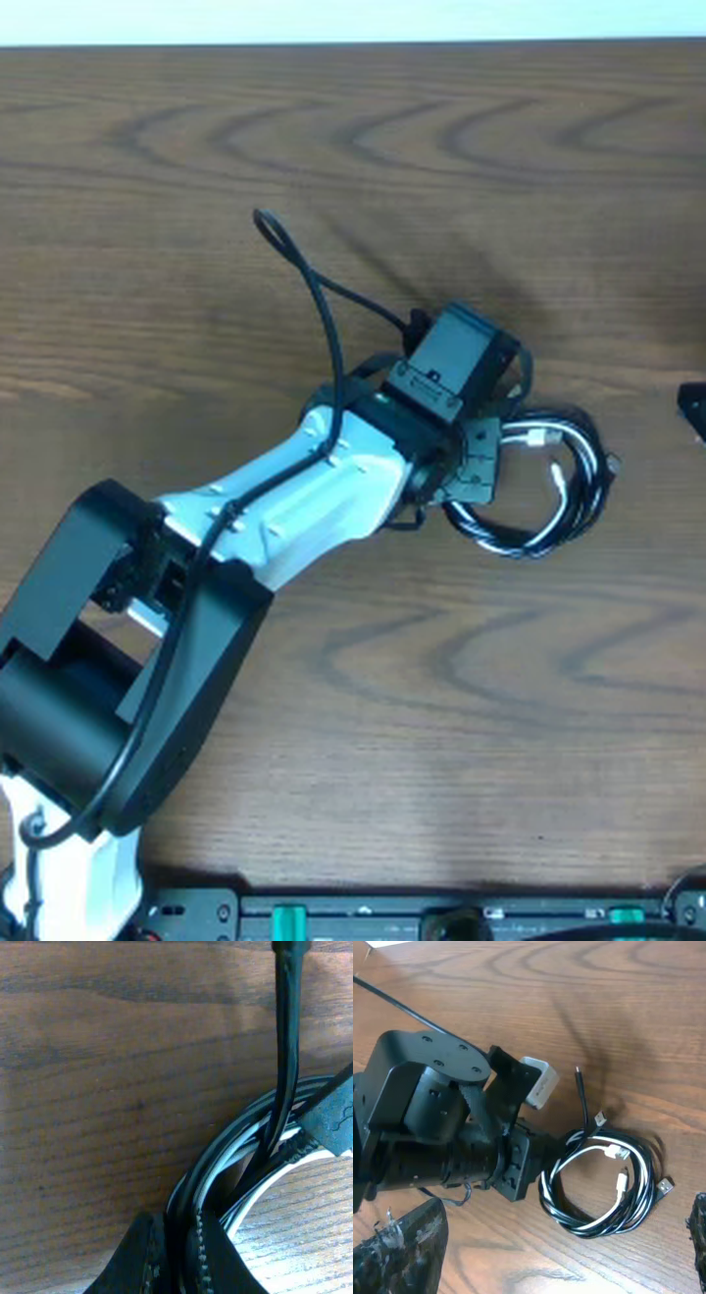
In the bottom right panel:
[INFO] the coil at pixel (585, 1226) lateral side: Right
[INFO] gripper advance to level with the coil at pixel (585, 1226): 18.7 cm
